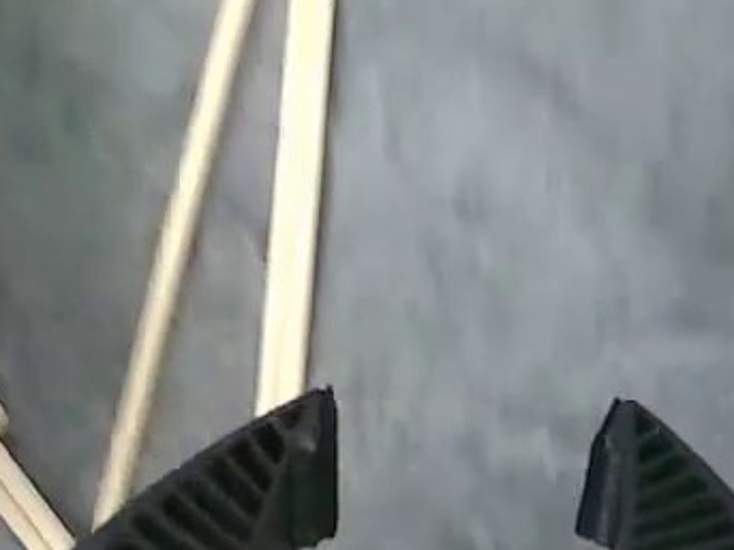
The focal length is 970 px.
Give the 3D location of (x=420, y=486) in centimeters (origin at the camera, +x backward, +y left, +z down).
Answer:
(-25.5, -1.4, 5.5)

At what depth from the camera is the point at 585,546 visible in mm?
252

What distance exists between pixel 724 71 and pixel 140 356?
164 millimetres

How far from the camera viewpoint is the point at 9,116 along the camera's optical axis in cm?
25.5

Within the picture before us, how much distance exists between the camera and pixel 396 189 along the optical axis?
0.803 feet

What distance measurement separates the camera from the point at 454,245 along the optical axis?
0.802ft

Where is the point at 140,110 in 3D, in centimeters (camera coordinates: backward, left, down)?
(-25.1, 5.9, -4.3)

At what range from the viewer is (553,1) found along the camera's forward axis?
0.771 ft

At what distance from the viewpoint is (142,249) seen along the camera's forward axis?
0.256m

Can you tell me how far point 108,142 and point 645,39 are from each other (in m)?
0.138

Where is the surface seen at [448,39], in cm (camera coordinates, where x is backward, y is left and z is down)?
(-23.9, -2.0, -5.8)

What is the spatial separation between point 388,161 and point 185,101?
55 millimetres

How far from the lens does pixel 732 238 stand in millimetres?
237

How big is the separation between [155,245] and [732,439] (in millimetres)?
155

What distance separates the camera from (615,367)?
244 millimetres

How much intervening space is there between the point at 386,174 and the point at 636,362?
7.8 cm

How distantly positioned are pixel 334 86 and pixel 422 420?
89 millimetres

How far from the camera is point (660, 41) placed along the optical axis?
0.765 feet
